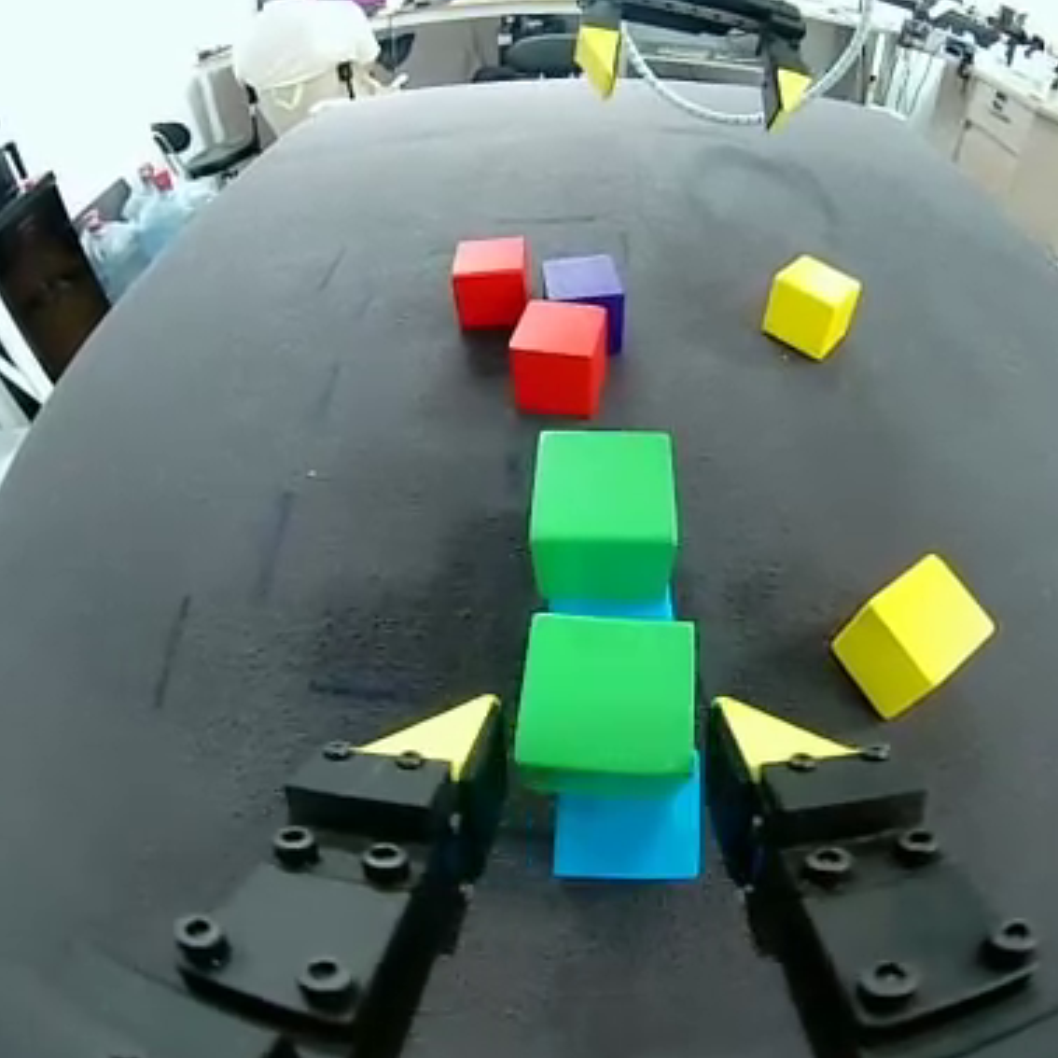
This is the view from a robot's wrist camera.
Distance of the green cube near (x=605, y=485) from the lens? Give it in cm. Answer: 12.5cm or so.
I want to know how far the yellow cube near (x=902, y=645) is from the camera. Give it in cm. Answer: It's 13.3cm away.
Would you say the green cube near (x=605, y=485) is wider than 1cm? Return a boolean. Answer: true
